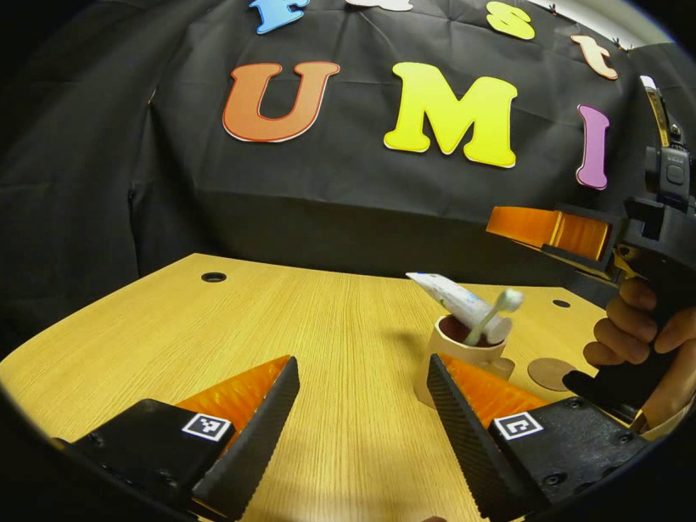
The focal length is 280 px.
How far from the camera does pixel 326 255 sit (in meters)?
0.64

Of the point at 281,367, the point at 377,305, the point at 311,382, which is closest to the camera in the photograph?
the point at 281,367

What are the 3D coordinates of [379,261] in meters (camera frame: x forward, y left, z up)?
(0.644, -0.076, -0.003)

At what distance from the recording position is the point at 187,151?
55.4 centimetres

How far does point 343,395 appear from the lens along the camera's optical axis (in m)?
0.24

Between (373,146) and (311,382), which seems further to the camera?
(373,146)

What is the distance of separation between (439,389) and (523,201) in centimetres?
65.1

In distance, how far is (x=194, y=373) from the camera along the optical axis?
234mm

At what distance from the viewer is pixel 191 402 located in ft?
0.28

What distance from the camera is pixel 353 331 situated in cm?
38.2

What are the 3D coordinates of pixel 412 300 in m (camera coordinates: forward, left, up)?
(0.520, -0.126, -0.090)

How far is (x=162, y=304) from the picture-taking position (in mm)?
357

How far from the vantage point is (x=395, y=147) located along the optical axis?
0.57m

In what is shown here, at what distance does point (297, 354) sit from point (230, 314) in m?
0.14

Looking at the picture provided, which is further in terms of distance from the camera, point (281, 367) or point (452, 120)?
point (452, 120)

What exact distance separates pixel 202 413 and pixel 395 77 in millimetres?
766

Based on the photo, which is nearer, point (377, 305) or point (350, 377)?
point (350, 377)

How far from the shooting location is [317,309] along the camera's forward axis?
44.0 centimetres

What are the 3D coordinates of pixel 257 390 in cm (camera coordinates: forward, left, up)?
(10.4, 4.1, -6.6)

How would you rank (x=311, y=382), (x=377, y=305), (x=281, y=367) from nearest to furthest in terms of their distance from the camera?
1. (x=281, y=367)
2. (x=311, y=382)
3. (x=377, y=305)

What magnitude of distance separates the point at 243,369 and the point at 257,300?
7.71 inches

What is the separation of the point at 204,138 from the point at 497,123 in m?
0.75

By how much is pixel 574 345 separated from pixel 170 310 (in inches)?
26.47
